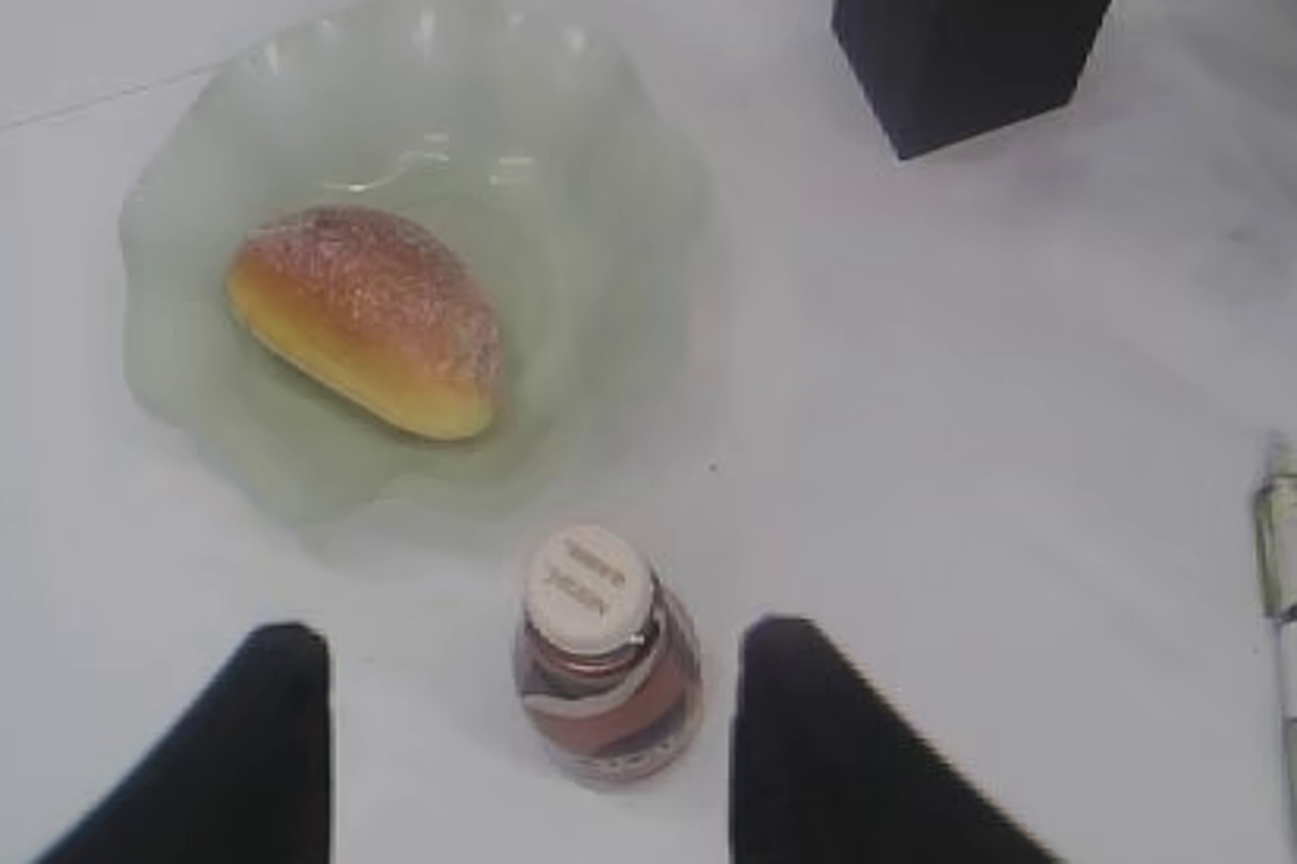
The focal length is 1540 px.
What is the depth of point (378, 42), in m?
0.608
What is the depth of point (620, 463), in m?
0.573
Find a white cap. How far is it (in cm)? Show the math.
Location: (585, 579)
Opposite edges: (588, 526), (588, 655)
Apparent size = 655 - 526 = 129 px
Actual size ≈ 3.2 cm
Distance = focal length * actual size / apparent size = 1540 * 3.2 / 129 = 38.2 cm
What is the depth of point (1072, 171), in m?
0.600
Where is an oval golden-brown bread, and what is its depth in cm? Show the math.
Location: (350, 290)
Opposite edges: (255, 236), (500, 383)
Apparent size = sqrt((500 - 255)^2 + (383 - 236)^2) = 286 px
Actual size ≈ 10.5 cm
Distance = focal length * actual size / apparent size = 1540 * 10.5 / 286 = 56.5 cm
